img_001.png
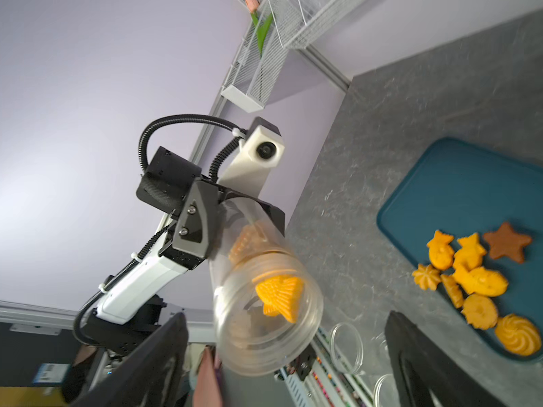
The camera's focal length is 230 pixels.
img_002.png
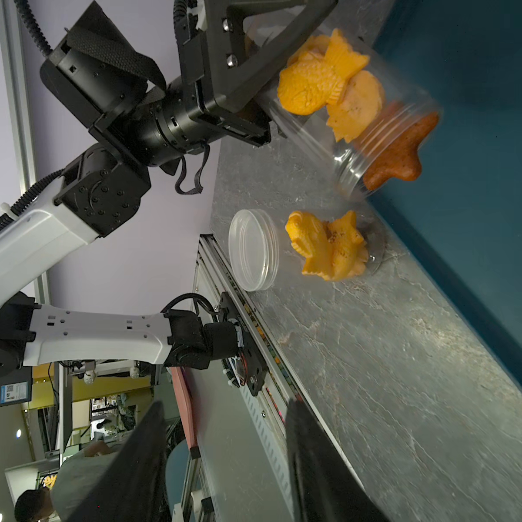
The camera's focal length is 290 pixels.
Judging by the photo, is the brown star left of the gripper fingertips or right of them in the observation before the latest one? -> right
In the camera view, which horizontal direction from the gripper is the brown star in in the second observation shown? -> right
